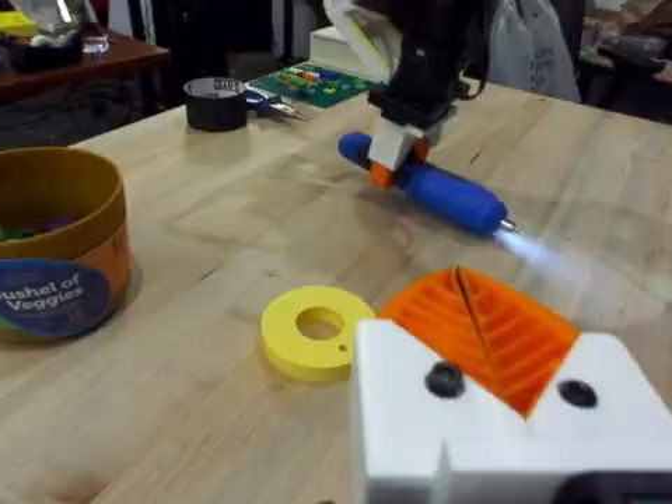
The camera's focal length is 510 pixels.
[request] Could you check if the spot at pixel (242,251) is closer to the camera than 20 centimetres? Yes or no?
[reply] no
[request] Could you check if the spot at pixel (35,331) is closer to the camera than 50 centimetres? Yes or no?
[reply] yes
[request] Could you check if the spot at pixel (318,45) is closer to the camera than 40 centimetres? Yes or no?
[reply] no
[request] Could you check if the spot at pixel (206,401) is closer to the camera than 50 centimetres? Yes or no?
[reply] yes
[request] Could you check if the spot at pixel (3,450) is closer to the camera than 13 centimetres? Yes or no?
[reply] no
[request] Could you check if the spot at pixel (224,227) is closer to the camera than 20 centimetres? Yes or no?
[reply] no
